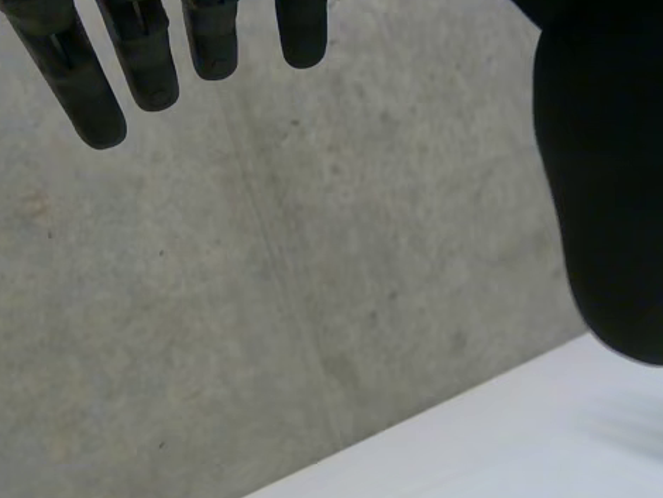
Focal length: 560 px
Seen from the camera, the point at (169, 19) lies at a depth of 66.8 centimeters.
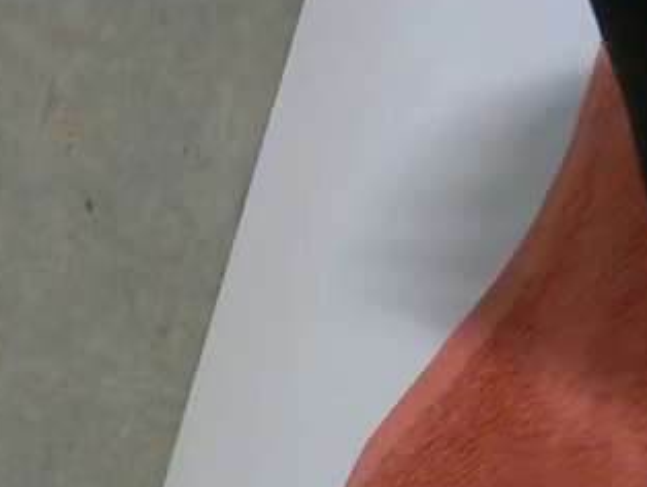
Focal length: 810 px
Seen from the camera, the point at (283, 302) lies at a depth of 41.2 centimeters.
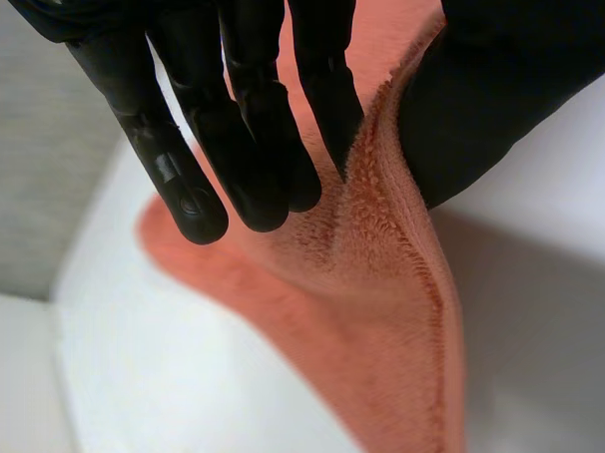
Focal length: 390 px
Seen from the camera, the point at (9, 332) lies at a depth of 55.7 centimeters.
